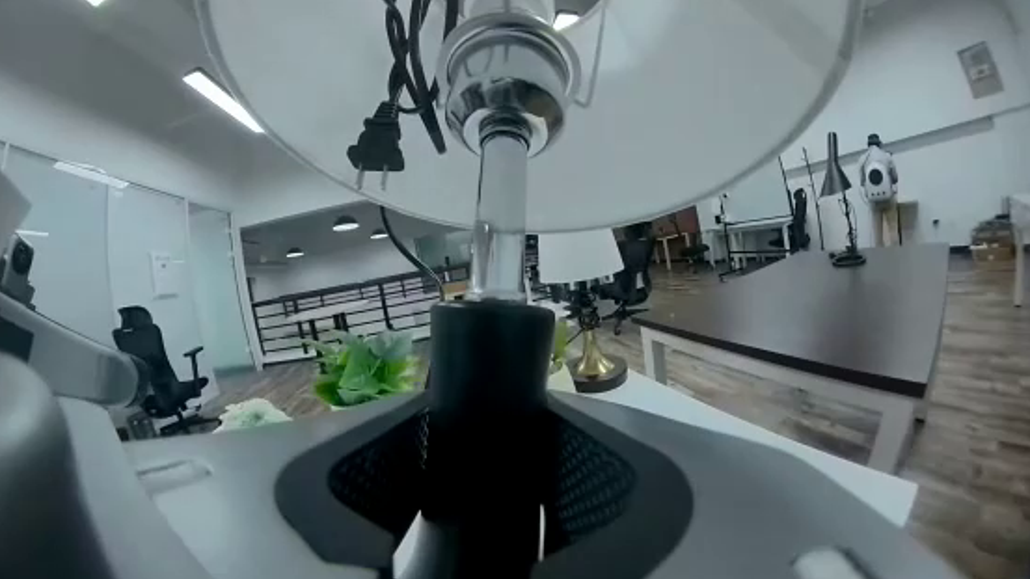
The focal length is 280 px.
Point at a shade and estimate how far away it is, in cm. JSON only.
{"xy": [567, 257], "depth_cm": 45.8}
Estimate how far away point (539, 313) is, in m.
0.08
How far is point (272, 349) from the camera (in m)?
3.38
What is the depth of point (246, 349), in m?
3.01
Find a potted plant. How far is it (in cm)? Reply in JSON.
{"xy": [356, 369], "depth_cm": 35.5}
